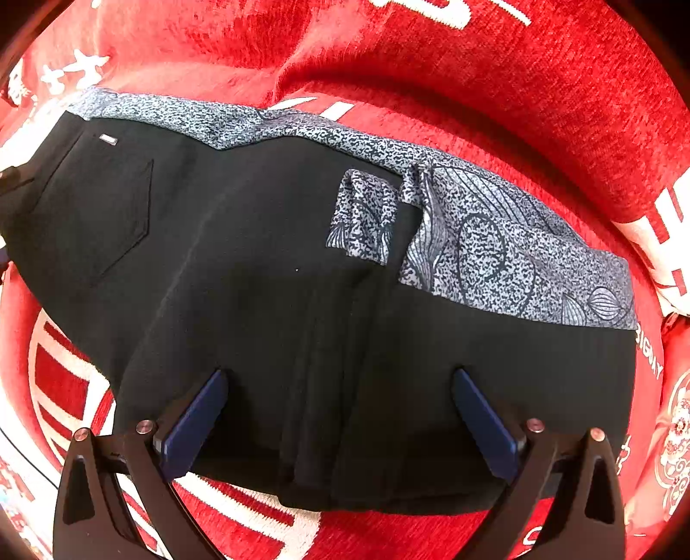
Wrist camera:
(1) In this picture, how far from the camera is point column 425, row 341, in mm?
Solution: 115 millimetres.
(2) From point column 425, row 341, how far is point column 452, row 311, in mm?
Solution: 21 millimetres or so.
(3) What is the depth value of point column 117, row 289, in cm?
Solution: Depth: 12.2 centimetres.
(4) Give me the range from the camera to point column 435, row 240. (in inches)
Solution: It's 4.9 inches away.
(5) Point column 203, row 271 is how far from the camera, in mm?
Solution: About 121 millimetres from the camera.
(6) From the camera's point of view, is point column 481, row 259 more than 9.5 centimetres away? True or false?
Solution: True.
